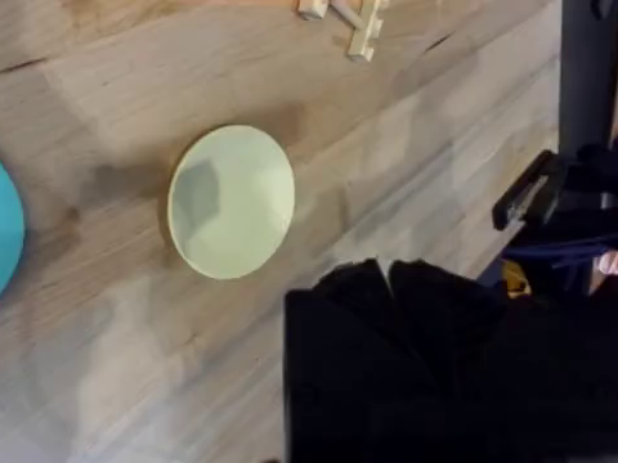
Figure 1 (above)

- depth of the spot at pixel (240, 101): 33.8 centimeters
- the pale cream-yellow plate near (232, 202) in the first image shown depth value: 34.8 centimeters
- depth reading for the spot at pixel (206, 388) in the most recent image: 36.8 centimeters
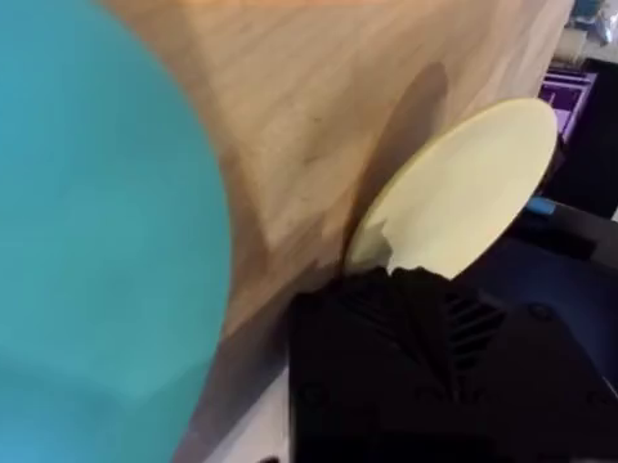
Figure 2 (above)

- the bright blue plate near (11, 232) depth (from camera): 5.0 centimeters
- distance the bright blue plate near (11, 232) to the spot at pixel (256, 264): 7.3 centimeters
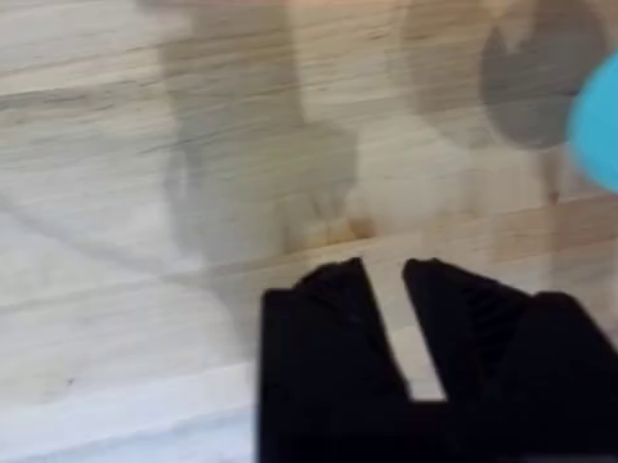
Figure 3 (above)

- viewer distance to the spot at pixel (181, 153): 30.9 centimeters
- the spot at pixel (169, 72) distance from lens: 29.0 centimeters
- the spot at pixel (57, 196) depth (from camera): 29.6 centimeters
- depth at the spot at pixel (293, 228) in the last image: 35.1 centimeters
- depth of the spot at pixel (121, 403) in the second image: 7.9 centimeters
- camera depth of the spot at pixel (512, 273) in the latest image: 42.4 centimeters
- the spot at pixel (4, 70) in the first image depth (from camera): 23.0 centimeters
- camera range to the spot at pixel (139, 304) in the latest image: 33.9 centimeters
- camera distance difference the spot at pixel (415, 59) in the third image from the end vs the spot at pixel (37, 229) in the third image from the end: 22.5 centimeters
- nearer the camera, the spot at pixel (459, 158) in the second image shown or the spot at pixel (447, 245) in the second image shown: the spot at pixel (459, 158) in the second image shown
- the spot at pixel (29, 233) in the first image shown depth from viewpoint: 25.2 centimeters
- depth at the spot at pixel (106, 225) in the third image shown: 31.2 centimeters
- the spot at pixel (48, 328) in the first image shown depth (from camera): 26.9 centimeters
